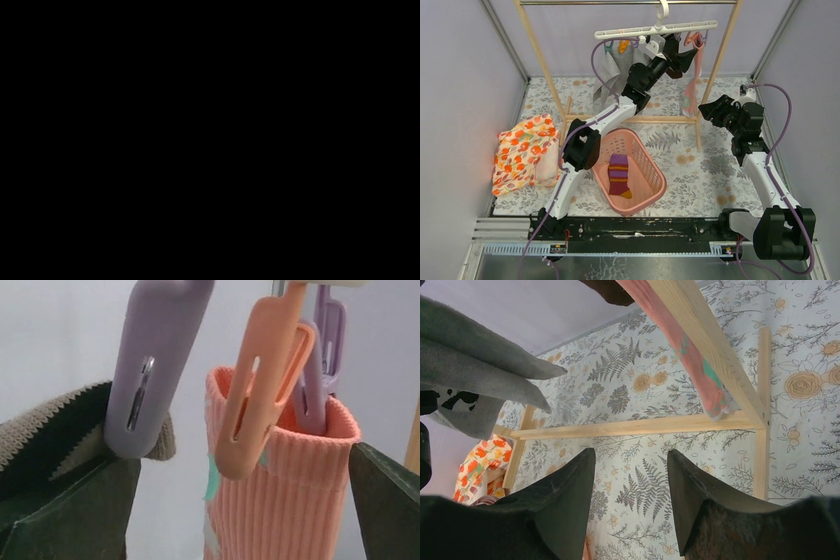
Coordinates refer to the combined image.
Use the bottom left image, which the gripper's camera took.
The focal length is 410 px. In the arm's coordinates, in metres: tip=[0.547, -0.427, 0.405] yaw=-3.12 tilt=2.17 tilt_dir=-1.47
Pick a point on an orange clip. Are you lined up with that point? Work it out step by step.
Orange clip: at (265, 393)
Spot straight below the gripper: (245, 449)
Error right in the picture ≈ 0.004 m
Error up in the picture ≈ -0.008 m, after correcting for the viewing angle (in raw pixels, the point is above the landing spot)
Picture right, in the arm's axes = (cos(yaw), sin(yaw)) = (cos(-3.12), sin(-3.12)) = (-1.000, -0.022)
Picture up, in the arm's axes = (-sin(yaw), cos(yaw)) = (0.022, -1.000)
Move = error right × picture right + error up × picture up = 0.004 × (-1.000, -0.022) + (-0.008) × (0.022, -1.000) = (-0.004, 0.008) m
Goal = tip + move = (0.547, -0.427) + (-0.004, 0.008) = (0.543, -0.419) m
Distance to move = √((-0.004)² + 0.008²) = 0.009 m
Lined up (within 0.02 m)? 0.009 < 0.02, so yes
